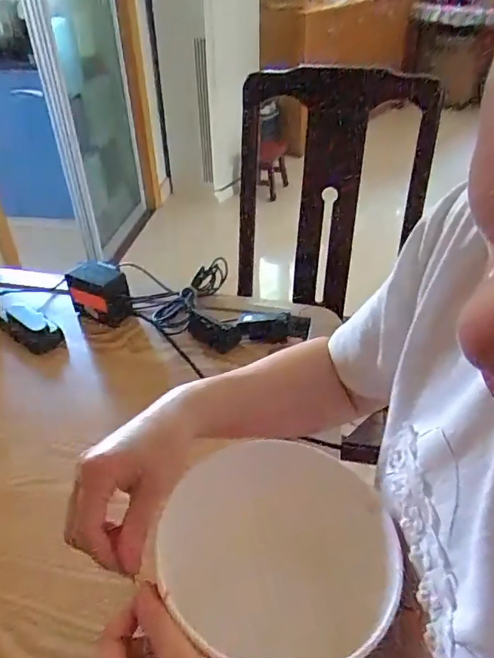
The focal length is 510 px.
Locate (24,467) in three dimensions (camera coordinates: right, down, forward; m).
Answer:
(-0.241, 0.150, 0.556)

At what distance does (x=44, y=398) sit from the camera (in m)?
0.632

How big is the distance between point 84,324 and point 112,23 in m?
1.608

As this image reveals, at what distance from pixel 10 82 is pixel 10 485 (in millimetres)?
2042

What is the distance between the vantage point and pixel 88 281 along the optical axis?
701mm

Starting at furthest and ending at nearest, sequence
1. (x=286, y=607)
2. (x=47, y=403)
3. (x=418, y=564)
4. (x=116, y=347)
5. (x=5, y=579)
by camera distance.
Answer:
(x=116, y=347), (x=47, y=403), (x=5, y=579), (x=286, y=607), (x=418, y=564)

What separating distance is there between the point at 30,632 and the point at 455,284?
427 millimetres

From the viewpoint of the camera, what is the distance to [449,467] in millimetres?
319

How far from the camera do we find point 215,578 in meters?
0.384

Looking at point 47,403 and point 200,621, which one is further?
point 47,403

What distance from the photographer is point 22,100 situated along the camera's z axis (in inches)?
83.38

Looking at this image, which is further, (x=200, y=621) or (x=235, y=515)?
(x=235, y=515)

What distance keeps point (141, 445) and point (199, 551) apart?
4.07 inches

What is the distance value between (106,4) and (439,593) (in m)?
1.982

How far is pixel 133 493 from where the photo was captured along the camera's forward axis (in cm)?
34.2

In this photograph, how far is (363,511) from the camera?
408mm

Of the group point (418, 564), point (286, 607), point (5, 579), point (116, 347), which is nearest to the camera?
point (418, 564)

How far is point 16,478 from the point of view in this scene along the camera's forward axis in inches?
21.47

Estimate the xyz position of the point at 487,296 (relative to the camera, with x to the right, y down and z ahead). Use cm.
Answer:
(13.6, -1.8, 28.9)

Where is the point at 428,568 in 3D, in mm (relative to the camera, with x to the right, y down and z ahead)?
(115, 151, 324)

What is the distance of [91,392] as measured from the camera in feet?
2.126

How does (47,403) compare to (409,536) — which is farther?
(47,403)

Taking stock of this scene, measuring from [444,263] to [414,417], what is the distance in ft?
0.363
